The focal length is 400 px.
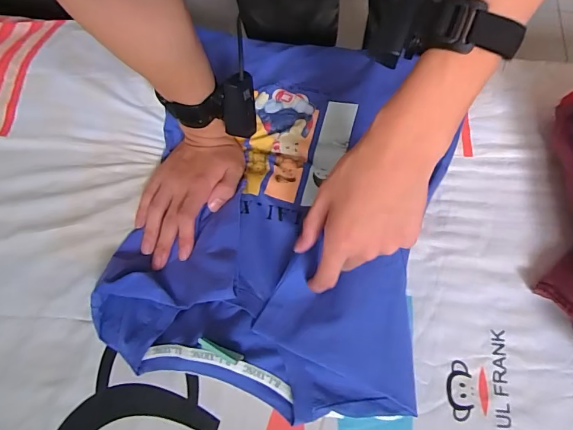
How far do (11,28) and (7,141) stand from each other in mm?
188

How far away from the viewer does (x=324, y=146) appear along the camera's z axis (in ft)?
1.617

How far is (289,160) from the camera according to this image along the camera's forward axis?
485 millimetres

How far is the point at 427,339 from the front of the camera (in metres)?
0.411

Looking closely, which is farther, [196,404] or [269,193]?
[269,193]

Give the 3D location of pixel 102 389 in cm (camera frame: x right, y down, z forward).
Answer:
(-18.2, 17.3, 40.4)

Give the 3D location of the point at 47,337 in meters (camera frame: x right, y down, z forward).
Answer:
(-0.248, 0.127, 0.424)

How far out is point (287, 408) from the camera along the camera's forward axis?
36.9cm

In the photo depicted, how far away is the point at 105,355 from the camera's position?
0.415 meters

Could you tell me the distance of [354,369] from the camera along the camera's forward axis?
36.4cm

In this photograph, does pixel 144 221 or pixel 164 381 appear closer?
pixel 164 381

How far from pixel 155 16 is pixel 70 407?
1.210 ft

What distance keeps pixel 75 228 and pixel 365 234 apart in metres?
0.335

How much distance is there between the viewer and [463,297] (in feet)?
1.385

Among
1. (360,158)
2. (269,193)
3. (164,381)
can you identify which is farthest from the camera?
(269,193)

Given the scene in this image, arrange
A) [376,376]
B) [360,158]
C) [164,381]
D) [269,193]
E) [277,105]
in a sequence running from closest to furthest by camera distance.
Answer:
[360,158] < [376,376] < [164,381] < [269,193] < [277,105]

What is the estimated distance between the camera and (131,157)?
1.688 ft

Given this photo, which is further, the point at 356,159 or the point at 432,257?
the point at 432,257

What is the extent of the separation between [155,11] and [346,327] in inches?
12.47

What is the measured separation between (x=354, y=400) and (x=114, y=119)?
44.1 centimetres

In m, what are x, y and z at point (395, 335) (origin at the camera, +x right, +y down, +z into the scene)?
(0.105, 0.115, 0.380)

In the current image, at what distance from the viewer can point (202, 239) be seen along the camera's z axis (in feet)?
1.502

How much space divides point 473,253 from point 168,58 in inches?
14.65
